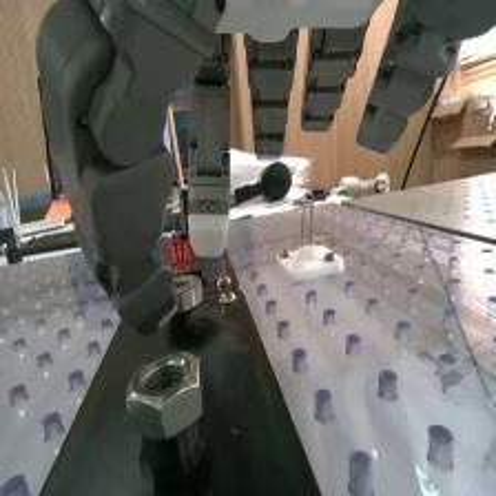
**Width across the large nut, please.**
18 mm

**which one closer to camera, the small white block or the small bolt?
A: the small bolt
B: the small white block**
A: the small bolt

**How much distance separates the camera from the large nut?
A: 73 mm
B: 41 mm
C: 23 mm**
A: 73 mm

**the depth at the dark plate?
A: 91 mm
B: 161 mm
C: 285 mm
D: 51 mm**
A: 91 mm

